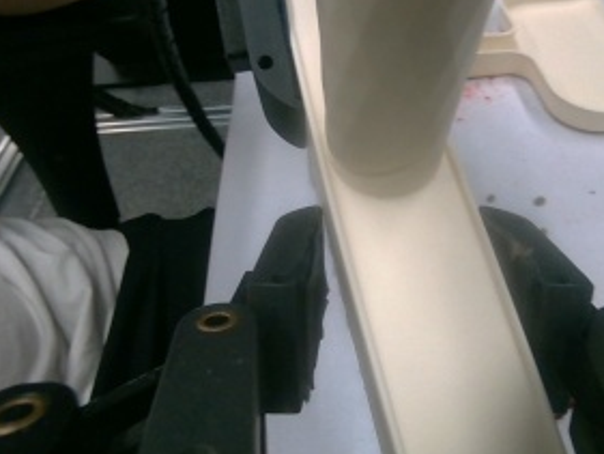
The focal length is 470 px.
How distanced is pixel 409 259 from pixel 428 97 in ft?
0.096

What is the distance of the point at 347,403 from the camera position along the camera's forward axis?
0.662 ft

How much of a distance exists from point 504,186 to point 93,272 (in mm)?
269

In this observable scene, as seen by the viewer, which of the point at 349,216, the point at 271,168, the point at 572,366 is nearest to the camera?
the point at 572,366

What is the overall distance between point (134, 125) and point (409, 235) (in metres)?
1.450

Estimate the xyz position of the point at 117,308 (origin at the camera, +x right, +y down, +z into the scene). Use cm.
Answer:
(-11.4, 5.1, 30.8)

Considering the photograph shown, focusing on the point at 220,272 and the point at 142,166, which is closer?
the point at 220,272

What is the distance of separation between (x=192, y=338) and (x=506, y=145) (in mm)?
273

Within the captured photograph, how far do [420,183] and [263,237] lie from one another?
0.180 metres

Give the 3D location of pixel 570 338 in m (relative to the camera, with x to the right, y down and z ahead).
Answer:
(0.044, 0.018, 0.071)

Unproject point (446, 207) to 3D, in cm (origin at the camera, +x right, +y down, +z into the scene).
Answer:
(2.9, -0.4, 9.0)

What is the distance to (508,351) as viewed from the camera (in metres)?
0.074

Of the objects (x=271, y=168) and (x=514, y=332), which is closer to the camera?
(x=514, y=332)

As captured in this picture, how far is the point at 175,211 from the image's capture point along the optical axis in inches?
47.65

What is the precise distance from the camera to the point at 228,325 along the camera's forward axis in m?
0.070

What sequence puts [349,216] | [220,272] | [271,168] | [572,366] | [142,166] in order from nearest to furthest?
[572,366] < [349,216] < [220,272] < [271,168] < [142,166]

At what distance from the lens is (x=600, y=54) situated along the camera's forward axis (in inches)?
13.16

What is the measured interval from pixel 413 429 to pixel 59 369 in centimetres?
25.7

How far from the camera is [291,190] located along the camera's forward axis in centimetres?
28.6

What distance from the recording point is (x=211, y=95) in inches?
55.95

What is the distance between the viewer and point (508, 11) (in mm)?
379

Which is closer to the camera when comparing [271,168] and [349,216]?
[349,216]

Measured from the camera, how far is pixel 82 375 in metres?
0.278
